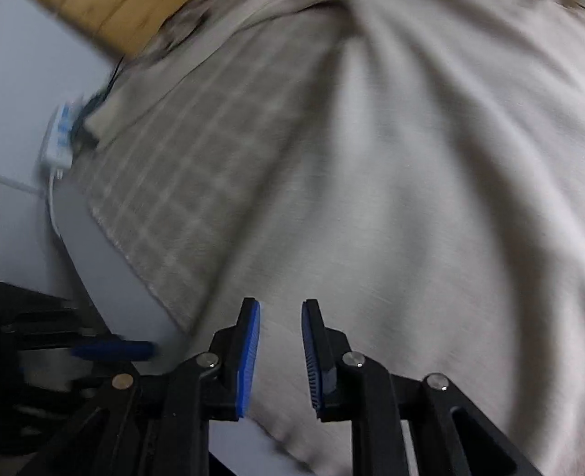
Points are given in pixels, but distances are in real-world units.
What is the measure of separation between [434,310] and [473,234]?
0.137 ft

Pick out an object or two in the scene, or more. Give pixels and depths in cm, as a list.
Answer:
- checked cloth [188, 184]: 18.9 cm

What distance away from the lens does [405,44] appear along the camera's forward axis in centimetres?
14.9

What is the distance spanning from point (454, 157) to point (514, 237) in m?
0.053

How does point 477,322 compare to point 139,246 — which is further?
point 139,246

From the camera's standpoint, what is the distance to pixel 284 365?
0.134 m

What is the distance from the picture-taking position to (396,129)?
0.140 metres

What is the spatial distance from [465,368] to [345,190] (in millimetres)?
110

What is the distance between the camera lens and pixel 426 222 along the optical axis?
4.95 inches

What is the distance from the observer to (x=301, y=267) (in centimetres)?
14.2

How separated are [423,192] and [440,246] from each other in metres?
0.028

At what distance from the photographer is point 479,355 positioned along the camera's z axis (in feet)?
0.337

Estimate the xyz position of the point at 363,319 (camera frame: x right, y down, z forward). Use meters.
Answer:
(0.034, 0.039, 0.126)

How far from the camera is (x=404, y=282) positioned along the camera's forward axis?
4.85 inches

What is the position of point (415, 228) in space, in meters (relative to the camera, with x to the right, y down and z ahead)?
(0.060, -0.004, 0.127)

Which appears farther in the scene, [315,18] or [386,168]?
[315,18]

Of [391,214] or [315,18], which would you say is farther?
[315,18]

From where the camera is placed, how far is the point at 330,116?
156 mm
